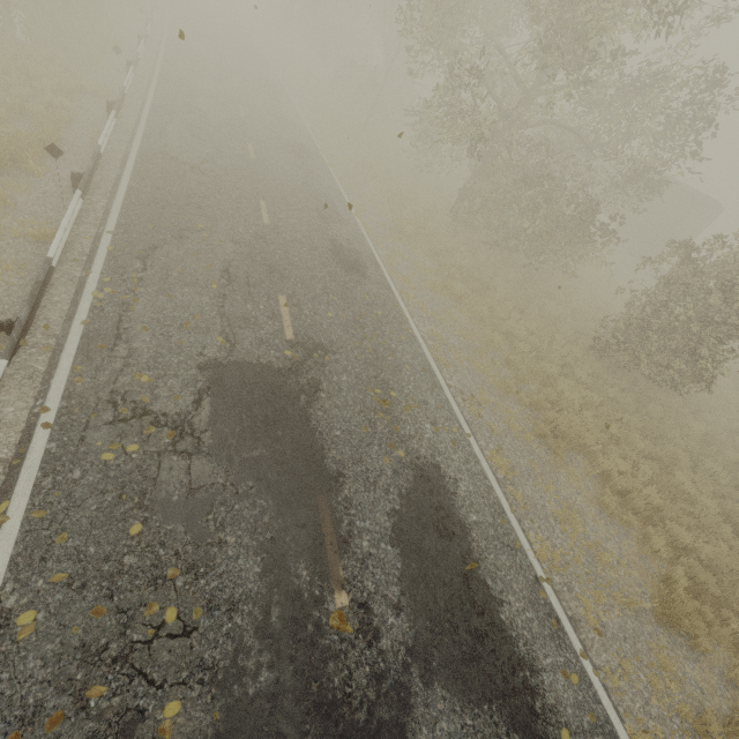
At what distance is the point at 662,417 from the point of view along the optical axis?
12266 mm

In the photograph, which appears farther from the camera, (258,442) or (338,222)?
(338,222)

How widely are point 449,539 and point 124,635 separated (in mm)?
4422

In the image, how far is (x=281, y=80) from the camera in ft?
86.2

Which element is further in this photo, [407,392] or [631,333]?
[631,333]

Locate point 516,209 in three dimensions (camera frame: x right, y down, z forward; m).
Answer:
(6.47, -7.03, 16.25)

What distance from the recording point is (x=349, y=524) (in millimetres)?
5512

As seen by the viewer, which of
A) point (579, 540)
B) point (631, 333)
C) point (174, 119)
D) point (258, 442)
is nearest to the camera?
point (258, 442)

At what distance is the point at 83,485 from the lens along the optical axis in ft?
15.4

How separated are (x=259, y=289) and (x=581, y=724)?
928cm

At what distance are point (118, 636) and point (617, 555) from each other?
27.6ft

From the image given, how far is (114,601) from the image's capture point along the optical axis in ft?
13.2

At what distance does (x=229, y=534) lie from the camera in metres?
4.84

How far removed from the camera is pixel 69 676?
354 cm

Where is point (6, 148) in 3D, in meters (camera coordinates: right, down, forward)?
(-8.25, -5.03, 8.40)

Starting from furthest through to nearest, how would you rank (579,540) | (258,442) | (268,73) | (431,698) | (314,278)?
(268,73) → (314,278) → (579,540) → (258,442) → (431,698)

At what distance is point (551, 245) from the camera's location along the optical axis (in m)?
14.6

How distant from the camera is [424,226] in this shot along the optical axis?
1588 centimetres

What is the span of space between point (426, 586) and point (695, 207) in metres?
30.6

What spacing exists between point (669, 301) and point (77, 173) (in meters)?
16.7

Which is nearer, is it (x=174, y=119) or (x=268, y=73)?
(x=174, y=119)
